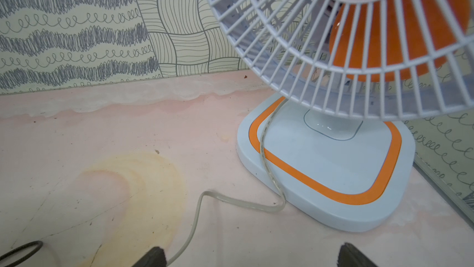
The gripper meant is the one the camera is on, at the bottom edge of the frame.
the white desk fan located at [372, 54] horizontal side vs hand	right
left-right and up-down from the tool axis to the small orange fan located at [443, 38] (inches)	3.5 right, then 3.6 up
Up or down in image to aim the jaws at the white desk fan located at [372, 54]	up
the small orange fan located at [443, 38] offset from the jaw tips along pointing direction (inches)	1.5
